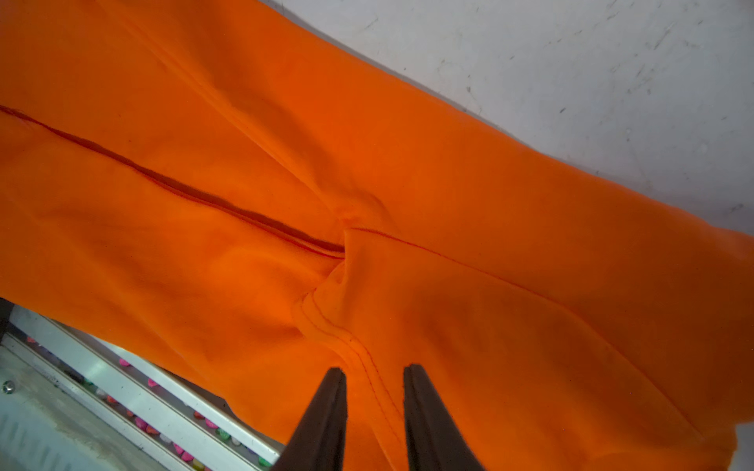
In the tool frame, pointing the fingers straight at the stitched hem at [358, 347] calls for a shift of 8 millimeters to the left and 30 millimeters down.
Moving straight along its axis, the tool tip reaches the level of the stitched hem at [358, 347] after 40 millimeters.
